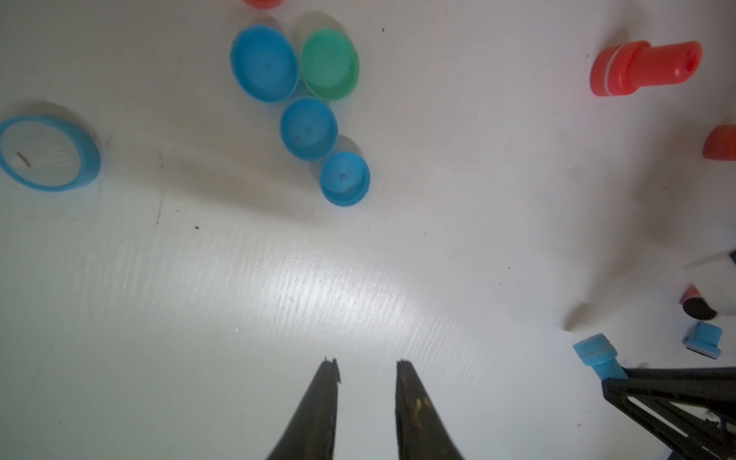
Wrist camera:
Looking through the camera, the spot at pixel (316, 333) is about 6.3 inches away.
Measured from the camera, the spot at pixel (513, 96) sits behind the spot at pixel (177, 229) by 1.1 inches.
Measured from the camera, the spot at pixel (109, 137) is 4.1 inches away.
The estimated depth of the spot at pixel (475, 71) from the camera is 5.4 inches.
